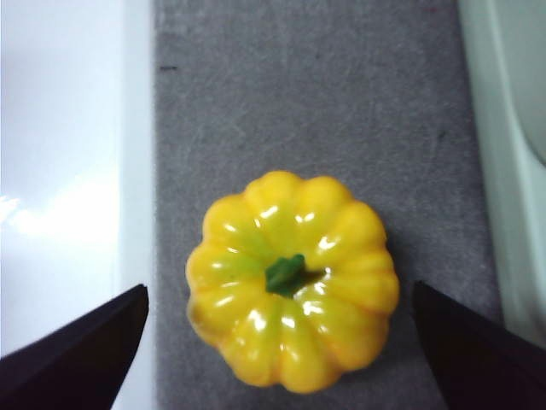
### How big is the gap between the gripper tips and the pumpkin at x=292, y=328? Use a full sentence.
Measured from the fingertips, the pumpkin at x=292, y=328 is 1.1 centimetres away.

